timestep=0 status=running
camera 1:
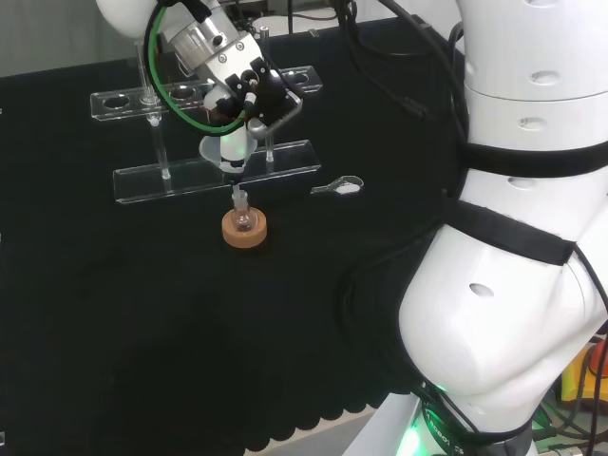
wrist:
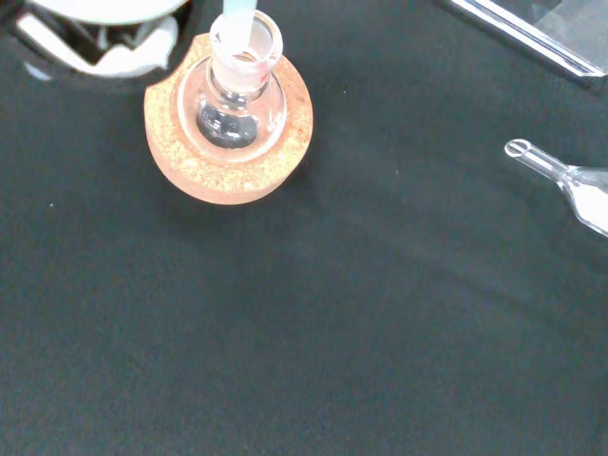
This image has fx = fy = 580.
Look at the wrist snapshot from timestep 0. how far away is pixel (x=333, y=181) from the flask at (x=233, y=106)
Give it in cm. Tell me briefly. About 7.8cm apart.
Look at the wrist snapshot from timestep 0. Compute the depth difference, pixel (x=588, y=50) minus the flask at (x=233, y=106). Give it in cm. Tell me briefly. Roughly 11.6cm.
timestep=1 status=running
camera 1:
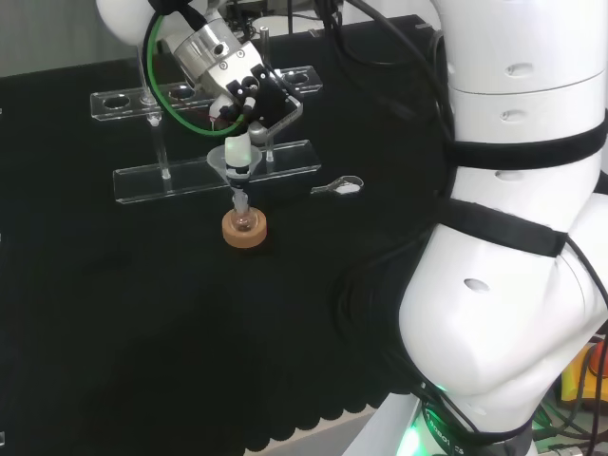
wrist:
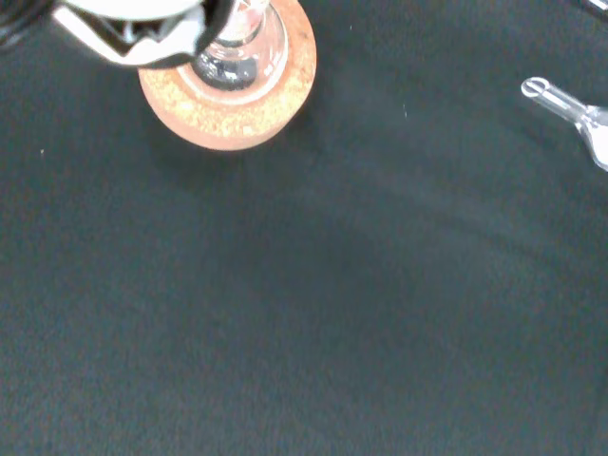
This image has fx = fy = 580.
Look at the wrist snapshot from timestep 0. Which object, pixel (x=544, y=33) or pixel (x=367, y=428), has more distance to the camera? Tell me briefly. Probably pixel (x=544, y=33).
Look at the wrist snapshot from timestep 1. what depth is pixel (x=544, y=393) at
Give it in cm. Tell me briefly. Roughly 31.2cm from the viewpoint.
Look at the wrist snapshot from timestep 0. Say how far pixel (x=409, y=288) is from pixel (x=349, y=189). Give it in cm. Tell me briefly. Somewhere around 6.3cm.
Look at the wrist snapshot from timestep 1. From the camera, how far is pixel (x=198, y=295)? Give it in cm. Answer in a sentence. That's 27.1cm.
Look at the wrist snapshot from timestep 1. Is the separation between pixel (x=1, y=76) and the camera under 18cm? No
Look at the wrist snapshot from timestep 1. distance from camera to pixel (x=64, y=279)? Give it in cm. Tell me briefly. 25.8cm.
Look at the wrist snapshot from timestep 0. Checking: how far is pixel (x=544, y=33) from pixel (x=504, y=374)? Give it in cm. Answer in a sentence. That's roughly 21.0cm.
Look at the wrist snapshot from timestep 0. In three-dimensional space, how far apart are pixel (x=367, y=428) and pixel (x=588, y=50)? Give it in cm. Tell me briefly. Best guess: 27.0cm.
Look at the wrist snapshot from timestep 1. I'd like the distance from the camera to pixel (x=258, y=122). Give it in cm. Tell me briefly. About 25.7cm.
